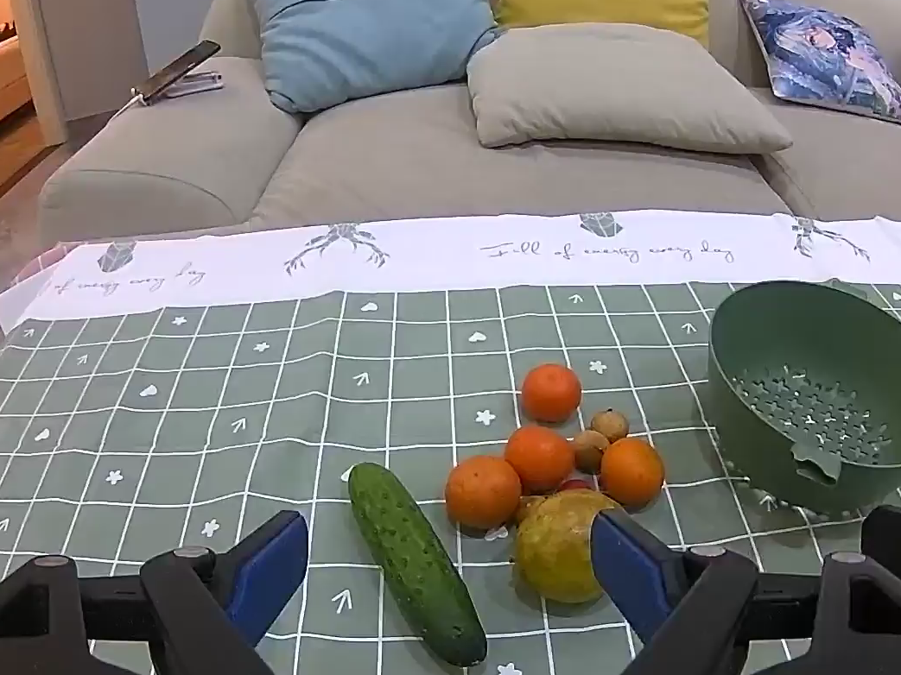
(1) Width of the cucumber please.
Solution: Looks like 37 mm.
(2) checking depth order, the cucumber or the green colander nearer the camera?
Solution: The cucumber sits closer.
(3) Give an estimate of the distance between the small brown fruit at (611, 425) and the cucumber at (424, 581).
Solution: That's roughly 176 mm.
